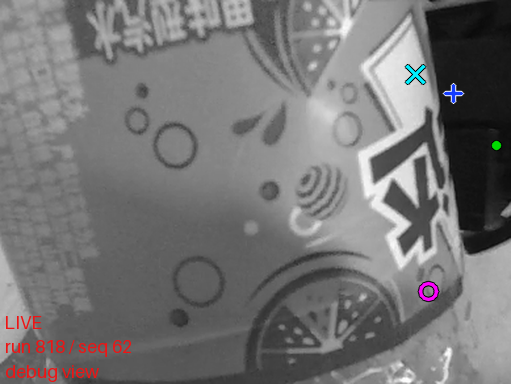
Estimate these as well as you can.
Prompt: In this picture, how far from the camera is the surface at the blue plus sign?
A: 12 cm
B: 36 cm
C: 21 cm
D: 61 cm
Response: A

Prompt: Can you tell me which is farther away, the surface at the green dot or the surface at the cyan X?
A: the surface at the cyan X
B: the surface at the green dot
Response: B

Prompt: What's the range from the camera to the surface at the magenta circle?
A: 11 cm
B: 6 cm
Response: B

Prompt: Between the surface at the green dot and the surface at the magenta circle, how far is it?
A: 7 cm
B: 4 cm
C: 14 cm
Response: A

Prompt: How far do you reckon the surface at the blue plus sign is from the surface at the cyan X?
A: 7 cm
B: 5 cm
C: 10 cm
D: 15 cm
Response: A

